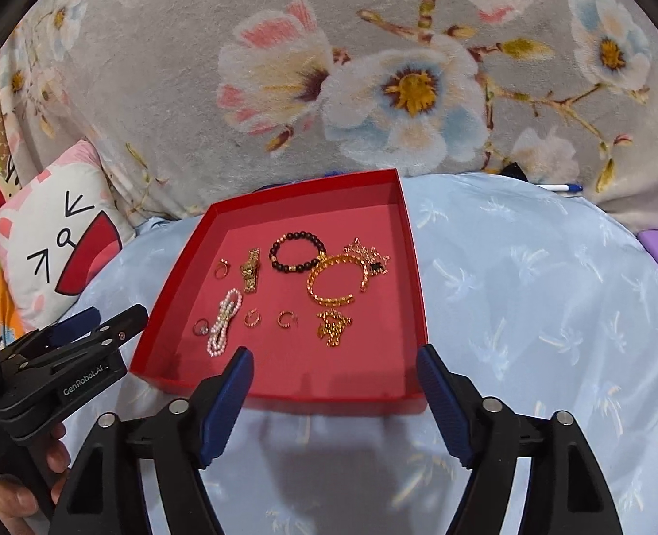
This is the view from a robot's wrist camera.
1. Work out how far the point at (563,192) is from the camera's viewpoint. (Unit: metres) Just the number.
0.298
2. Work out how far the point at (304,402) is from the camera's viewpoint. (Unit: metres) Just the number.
0.147
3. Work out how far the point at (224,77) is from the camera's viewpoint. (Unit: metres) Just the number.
0.287
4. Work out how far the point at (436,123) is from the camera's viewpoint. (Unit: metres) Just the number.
0.306
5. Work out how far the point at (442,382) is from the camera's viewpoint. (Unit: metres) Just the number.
0.084
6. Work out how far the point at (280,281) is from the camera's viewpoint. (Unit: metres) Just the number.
0.276
